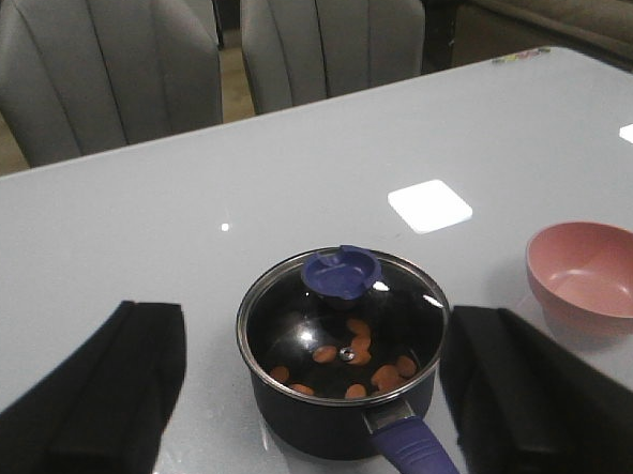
### Compute the depth of the surface at (534, 128) in camera coordinates. I need it in mm.
826 mm

### What is the distance between the surface at (532, 427) and the surface at (50, 74), measured point to point in mm?
1223 mm

### Estimate how far the surface at (534, 128) lies from the surface at (159, 178) in the physical scene. I need it in mm.
579 mm

### closest to cam between the surface at (532, 427) and the surface at (50, 74)?
The surface at (532, 427)

